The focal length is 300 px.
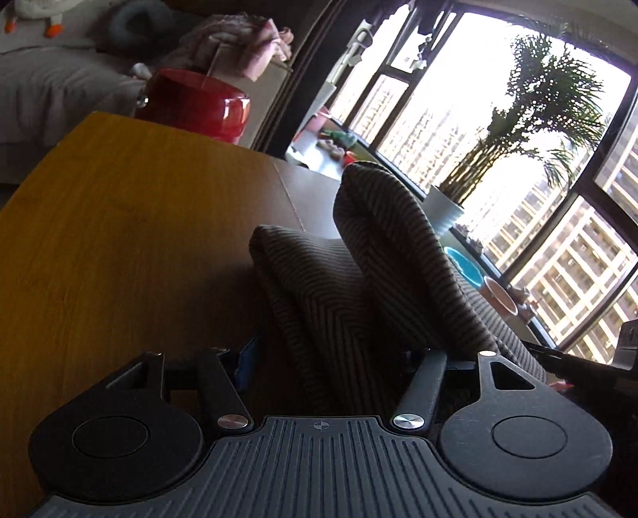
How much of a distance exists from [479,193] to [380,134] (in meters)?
1.412

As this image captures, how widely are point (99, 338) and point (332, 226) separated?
0.263 metres

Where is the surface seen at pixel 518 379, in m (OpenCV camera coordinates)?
(0.063, 0.037, 0.073)

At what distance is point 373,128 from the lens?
3.150 m

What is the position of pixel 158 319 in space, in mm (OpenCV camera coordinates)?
(-87, 31, 143)

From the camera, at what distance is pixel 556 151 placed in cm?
146.4

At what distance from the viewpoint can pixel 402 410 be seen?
0.068 meters

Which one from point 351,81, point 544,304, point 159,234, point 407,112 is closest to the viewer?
point 159,234

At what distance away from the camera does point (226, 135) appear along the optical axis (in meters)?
0.561

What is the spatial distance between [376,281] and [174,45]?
4.597ft

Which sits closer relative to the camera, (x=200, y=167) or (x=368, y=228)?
(x=368, y=228)

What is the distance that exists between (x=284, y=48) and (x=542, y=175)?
1.873 metres

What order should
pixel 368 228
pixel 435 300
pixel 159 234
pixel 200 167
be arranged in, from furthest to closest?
1. pixel 200 167
2. pixel 159 234
3. pixel 368 228
4. pixel 435 300

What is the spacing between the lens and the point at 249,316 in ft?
0.591

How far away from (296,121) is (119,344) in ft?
5.075

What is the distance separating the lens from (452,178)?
190.9 cm

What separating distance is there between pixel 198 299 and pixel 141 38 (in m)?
1.334

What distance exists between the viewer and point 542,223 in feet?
5.376

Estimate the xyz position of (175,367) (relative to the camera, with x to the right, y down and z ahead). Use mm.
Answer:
(-47, 34, 84)

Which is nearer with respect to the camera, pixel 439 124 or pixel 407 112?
pixel 439 124

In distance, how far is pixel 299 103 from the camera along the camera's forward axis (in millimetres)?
1331

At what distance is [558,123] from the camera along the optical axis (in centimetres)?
133.3

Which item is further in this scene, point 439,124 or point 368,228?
point 439,124
